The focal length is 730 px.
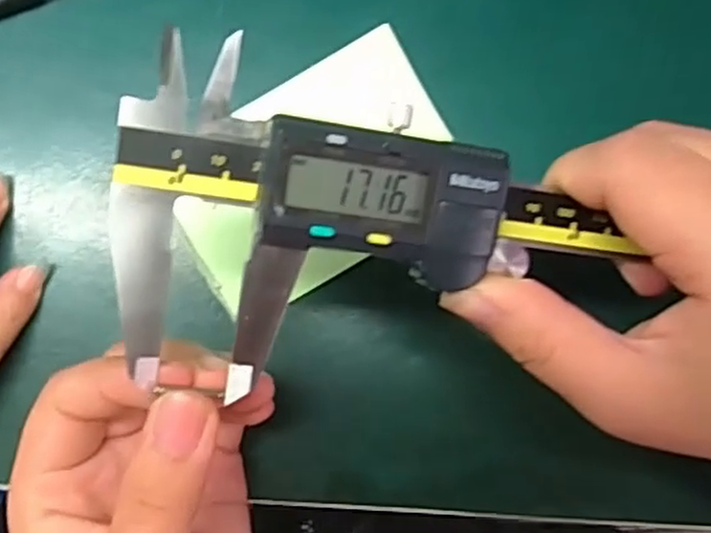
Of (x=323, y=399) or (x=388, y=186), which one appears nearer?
(x=388, y=186)

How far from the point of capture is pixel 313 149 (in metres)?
0.166

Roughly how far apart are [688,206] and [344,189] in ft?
0.249

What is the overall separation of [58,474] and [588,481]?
17.1 cm

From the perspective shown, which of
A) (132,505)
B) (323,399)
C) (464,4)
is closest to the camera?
(132,505)

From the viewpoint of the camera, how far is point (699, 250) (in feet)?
0.549

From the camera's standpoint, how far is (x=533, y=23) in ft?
1.012

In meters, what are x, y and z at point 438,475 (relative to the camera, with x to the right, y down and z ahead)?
(0.028, 0.073, 0.255)

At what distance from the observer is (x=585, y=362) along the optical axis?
18.5cm

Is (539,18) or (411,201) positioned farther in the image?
(539,18)

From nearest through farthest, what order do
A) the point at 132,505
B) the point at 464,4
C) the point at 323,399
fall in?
the point at 132,505 → the point at 323,399 → the point at 464,4

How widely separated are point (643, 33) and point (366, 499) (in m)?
0.229

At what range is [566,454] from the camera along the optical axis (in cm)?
25.5

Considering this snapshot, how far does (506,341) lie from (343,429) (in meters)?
0.085

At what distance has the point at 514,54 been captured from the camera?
314 mm

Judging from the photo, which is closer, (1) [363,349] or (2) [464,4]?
(1) [363,349]

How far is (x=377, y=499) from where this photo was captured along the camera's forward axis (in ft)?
0.825

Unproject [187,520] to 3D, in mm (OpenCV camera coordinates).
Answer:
(-41, 62, 174)

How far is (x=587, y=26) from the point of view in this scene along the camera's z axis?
316 millimetres

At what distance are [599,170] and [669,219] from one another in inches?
0.78

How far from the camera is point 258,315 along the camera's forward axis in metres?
0.177

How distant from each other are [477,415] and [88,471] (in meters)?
0.132

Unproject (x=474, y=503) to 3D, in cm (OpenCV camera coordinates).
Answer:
(4.1, 8.3, 25.5)
